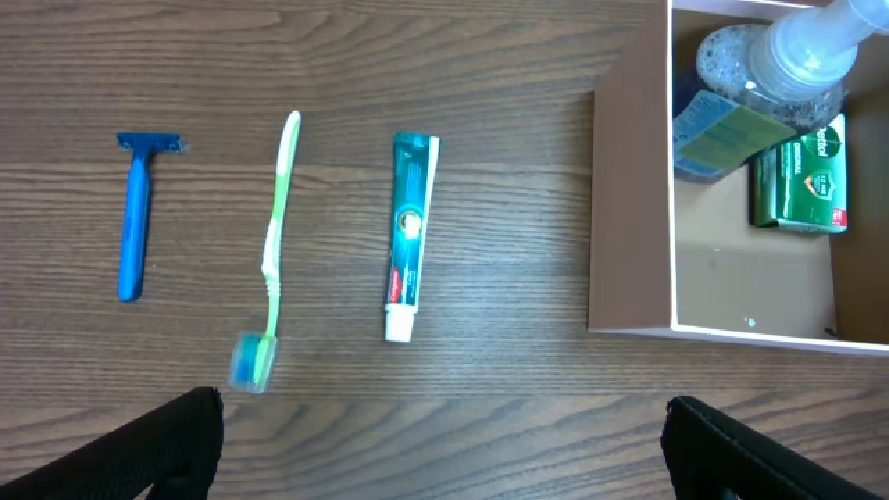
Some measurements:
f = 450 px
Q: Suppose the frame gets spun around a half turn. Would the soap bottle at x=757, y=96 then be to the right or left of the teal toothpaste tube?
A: left
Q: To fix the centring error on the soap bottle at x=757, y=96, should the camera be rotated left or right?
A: right
